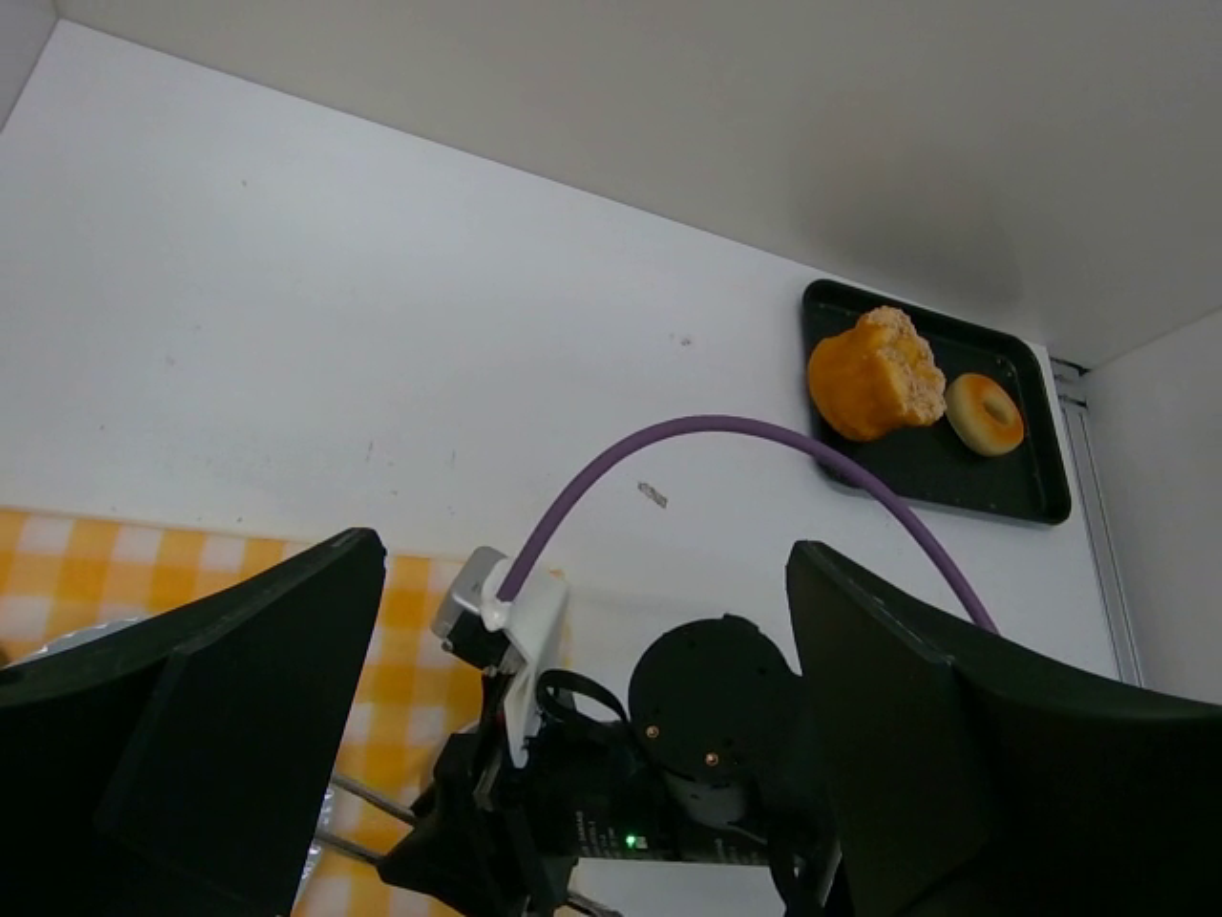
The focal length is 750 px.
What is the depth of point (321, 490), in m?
0.550
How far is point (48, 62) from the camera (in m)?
0.587
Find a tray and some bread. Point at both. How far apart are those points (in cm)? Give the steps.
Tray: at (927, 463), depth ≈ 80.3 cm
Bread: at (875, 381), depth ≈ 69.5 cm
Difference across the image ≈ 12.1 cm
Depth difference = 80.3 - 69.5 = 10.8 cm
Straight-line distance = √(difference across the image² + depth difference²) = √(12.1² + 10.8²) = 16.2 cm
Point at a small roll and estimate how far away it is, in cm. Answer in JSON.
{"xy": [986, 419], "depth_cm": 82.3}
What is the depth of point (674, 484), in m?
0.669
